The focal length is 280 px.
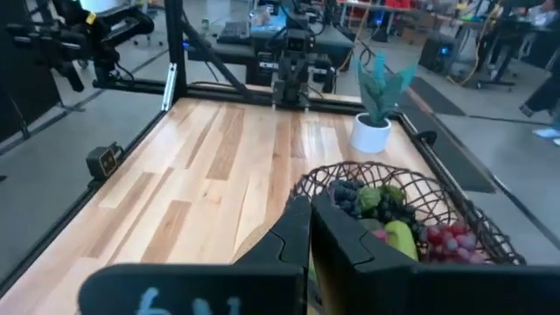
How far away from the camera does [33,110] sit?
2220 mm

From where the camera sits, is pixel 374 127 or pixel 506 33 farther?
pixel 506 33

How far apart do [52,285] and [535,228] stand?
2530mm

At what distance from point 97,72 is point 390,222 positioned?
3.145ft

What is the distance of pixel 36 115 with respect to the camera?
2.257 m

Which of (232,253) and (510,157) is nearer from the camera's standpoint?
(232,253)

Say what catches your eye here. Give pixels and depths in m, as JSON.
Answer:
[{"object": "basket", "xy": [395, 218], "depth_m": 0.441}]

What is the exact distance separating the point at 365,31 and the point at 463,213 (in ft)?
17.874

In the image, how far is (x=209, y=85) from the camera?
1005 mm

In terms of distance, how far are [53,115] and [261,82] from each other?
2188 millimetres

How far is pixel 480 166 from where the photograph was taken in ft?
8.209

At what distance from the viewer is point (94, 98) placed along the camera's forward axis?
277.8cm

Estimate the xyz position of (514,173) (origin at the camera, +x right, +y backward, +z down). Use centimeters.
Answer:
(202.9, -246.5, 11.4)

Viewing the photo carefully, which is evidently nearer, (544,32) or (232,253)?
(232,253)

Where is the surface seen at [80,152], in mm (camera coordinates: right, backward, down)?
(-1474, -2026, -58)

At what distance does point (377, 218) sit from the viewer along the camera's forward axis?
1.444 feet

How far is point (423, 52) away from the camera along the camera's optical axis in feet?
16.900

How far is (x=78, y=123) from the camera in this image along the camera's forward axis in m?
2.355
